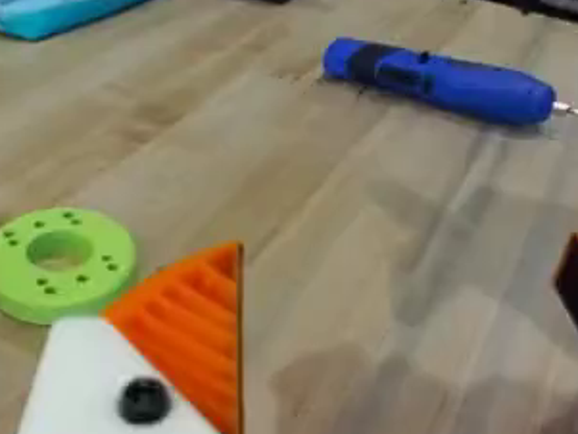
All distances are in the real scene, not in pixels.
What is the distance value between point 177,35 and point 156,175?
260 millimetres

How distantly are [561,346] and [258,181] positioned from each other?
22.9 centimetres

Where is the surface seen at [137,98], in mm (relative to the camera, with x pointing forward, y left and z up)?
(597, 131, 102)

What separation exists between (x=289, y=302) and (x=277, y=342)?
0.111 ft

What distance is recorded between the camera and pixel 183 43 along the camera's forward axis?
70.2cm

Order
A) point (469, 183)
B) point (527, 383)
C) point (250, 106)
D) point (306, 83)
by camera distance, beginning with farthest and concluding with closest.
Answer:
point (306, 83), point (250, 106), point (469, 183), point (527, 383)

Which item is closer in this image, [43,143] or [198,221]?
[198,221]

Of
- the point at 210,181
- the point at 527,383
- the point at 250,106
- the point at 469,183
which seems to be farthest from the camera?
the point at 250,106

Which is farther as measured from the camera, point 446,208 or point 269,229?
point 446,208

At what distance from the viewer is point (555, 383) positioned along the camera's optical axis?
396 mm

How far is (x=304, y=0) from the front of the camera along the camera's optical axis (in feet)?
2.77

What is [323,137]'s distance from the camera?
0.58 m

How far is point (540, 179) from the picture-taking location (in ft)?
1.88

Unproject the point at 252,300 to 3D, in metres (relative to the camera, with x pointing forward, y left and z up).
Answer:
(0.415, 0.022, -0.050)

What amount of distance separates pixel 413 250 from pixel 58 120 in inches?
11.67

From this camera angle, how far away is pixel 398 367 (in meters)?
0.39

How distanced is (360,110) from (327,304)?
0.26m

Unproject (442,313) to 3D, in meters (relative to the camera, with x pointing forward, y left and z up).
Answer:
(0.428, -0.091, -0.058)

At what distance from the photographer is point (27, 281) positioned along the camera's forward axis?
1.223ft

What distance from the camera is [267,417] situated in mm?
347

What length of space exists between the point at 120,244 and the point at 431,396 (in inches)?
7.65

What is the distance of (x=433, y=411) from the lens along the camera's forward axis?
367mm

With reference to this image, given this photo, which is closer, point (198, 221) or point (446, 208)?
point (198, 221)
